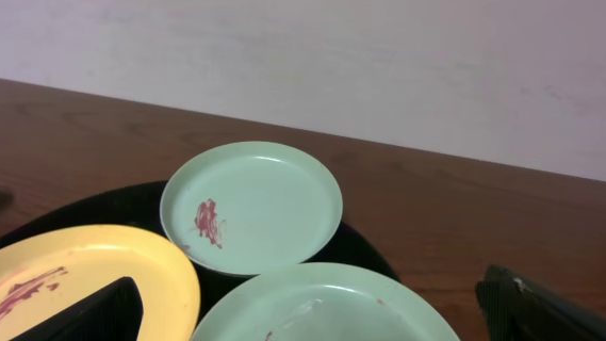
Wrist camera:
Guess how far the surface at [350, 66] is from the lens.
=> 551 mm
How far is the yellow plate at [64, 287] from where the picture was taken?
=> 273 mm
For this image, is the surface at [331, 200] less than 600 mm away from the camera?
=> yes
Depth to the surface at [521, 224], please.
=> 442 mm
